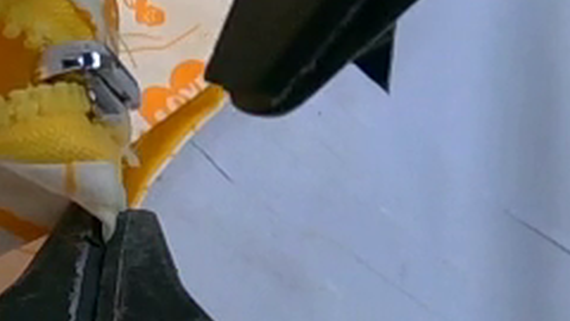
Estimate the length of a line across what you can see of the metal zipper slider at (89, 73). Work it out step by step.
Real size ≈ 1.6 cm
Opposite edges: (51, 48), (138, 106)
Apparent size = √((138 - 51)² + (106 - 48)²) = 105 px
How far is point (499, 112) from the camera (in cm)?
50.0
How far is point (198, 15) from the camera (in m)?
0.333
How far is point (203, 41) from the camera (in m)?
0.328
